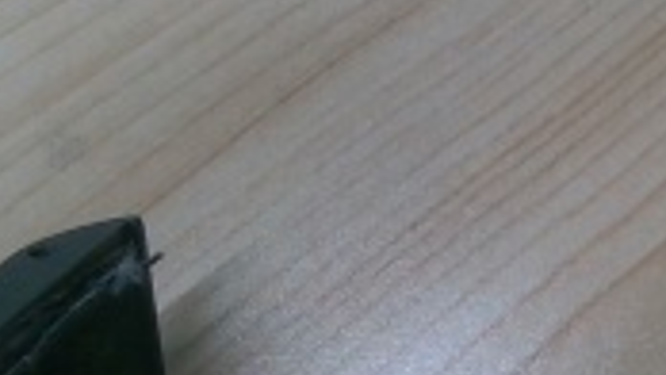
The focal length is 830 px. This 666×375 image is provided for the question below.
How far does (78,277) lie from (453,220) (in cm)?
4.8

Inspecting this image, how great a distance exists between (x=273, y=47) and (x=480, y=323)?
0.05 m

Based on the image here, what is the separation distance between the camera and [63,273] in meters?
0.07

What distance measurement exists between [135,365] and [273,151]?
1.58 inches

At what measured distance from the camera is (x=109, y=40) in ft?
0.42

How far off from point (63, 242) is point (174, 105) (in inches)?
1.74

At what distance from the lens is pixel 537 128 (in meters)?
0.11

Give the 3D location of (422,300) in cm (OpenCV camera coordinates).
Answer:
(1.1, 1.4, 10.1)

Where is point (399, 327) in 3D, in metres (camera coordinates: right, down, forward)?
(0.008, 0.017, 0.100)

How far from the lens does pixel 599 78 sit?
0.11 m

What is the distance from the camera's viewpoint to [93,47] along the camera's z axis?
0.417ft

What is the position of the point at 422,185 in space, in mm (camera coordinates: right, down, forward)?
(12, 0, 108)

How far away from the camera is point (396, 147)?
4.39 inches

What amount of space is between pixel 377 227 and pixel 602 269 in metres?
0.03

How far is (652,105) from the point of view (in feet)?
0.35

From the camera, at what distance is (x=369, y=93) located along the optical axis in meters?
0.12

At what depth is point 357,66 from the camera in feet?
0.39

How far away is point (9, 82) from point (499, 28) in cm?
7.0
